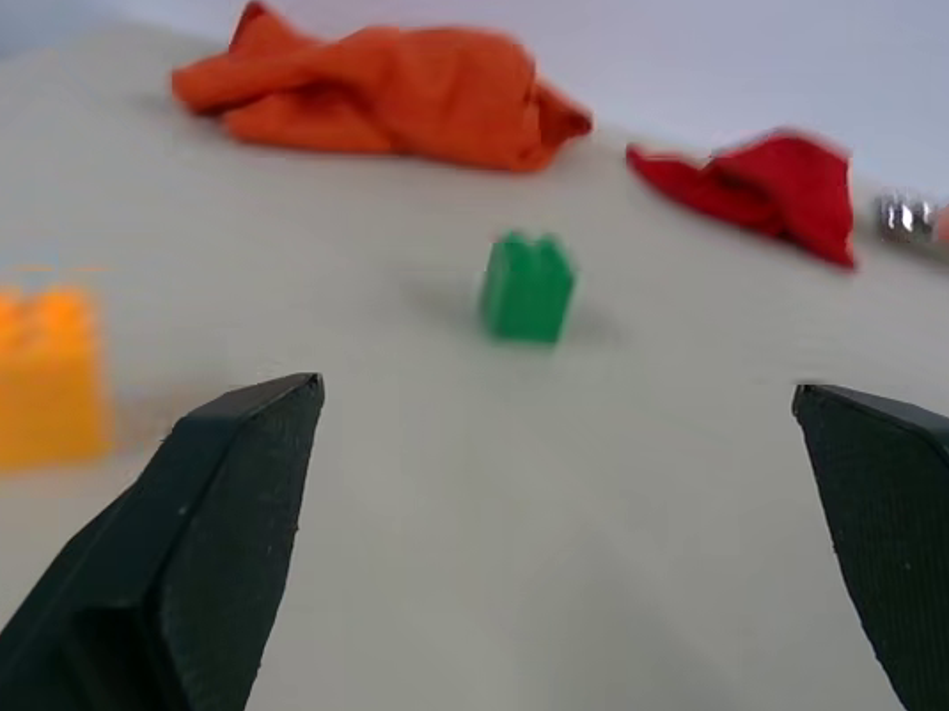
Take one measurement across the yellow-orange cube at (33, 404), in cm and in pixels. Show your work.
True span ≈ 4.6 cm
Opposite edges: (21, 297), (41, 464)
Span in pixels = sqrt((41 - 21)^2 + (464 - 297)^2) = 168 px
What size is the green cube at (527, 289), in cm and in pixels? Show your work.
True span ≈ 4.3 cm
Opposite edges: (522, 339), (532, 242)
Span in pixels = sqrt((532 - 522)^2 + (339 - 242)^2) = 98 px
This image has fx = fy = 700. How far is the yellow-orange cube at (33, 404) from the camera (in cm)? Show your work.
Depth = focal length * true span / span in pixels = 700 * 4.6 / 168 = 19.2 cm
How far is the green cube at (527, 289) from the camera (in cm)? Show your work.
Depth = focal length * true span / span in pixels = 700 * 4.3 / 98 = 30.7 cm
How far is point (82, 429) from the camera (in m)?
0.191
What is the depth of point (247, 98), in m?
0.455
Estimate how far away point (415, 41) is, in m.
0.484
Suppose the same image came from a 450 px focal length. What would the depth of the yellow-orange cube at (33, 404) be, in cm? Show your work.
Depth = focal length * true span / span in pixels = 450 * 4.6 / 168 = 12.3 cm
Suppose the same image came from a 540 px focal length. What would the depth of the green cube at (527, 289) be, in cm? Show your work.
Depth = focal length * true span / span in pixels = 540 * 4.3 / 98 = 23.7 cm
